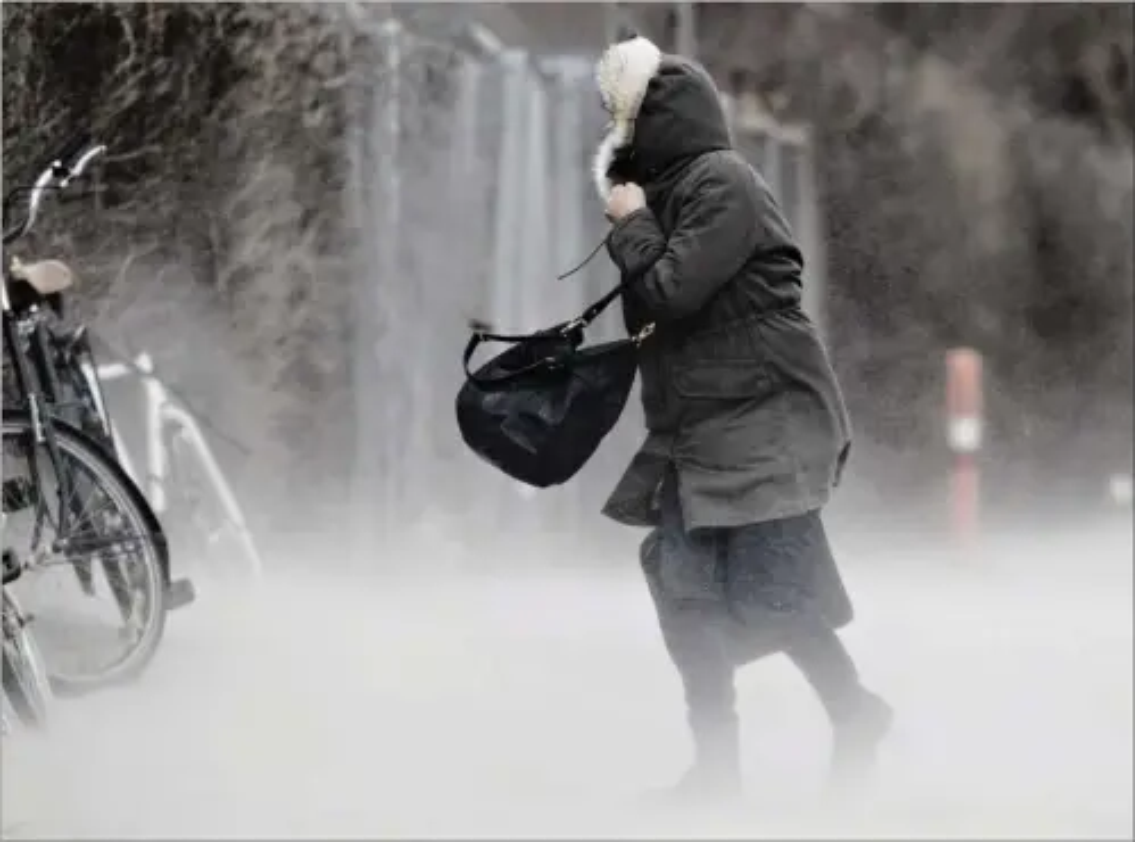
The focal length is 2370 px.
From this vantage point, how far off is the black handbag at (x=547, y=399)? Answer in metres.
4.75 m.
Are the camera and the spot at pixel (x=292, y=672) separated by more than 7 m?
nope
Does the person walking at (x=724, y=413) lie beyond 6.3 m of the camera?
nope
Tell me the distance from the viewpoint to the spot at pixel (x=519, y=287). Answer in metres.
Roughly 5.34 m.
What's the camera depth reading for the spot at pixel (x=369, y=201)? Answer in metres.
5.55 m, roughly.
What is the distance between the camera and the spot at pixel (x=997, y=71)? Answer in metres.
The spot at pixel (x=997, y=71) sits about 5.91 m away.
